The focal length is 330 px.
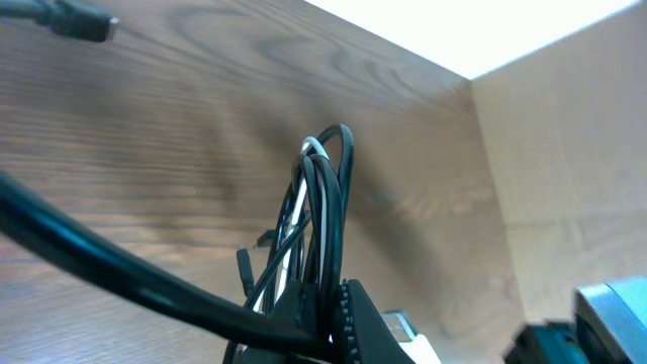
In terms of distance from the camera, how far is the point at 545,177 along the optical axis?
78.9cm

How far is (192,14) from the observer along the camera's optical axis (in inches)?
13.90

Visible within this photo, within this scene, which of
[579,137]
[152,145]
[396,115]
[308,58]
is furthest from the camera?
[579,137]

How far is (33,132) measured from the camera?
0.241m

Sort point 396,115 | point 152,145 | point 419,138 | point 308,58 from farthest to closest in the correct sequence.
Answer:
point 419,138 → point 396,115 → point 308,58 → point 152,145

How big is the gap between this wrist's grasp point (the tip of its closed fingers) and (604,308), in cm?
9.9

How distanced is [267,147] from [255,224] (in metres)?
0.093

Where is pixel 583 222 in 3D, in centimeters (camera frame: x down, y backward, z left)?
(9.2, -73.7, -58.5)

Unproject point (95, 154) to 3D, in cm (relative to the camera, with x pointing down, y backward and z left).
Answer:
(-2.3, -26.4, 18.7)

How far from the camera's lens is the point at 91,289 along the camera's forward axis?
24.4cm

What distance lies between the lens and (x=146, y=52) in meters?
0.310

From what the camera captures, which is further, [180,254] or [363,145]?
[363,145]

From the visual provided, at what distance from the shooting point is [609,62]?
0.695m

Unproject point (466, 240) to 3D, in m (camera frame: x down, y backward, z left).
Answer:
(0.122, -0.691, -0.297)

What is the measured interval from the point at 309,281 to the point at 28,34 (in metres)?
0.310

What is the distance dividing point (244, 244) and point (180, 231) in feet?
0.217

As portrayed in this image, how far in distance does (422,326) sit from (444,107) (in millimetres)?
482

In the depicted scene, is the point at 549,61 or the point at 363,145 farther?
the point at 549,61

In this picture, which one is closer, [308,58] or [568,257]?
[308,58]

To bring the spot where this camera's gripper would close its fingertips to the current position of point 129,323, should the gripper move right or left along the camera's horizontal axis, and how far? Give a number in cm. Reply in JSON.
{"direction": "left", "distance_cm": 15.4}

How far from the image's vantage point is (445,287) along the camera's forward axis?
1.947 feet

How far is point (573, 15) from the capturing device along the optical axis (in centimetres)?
67.2

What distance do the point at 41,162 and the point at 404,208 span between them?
0.470 m

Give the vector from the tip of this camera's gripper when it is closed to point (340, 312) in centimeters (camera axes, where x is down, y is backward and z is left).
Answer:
(-0.1, 1.4, -0.5)

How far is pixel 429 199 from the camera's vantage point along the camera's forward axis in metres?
0.620

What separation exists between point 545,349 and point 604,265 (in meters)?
0.760

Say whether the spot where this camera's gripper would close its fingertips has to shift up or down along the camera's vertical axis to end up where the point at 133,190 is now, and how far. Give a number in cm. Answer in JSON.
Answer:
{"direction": "up", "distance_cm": 2.7}
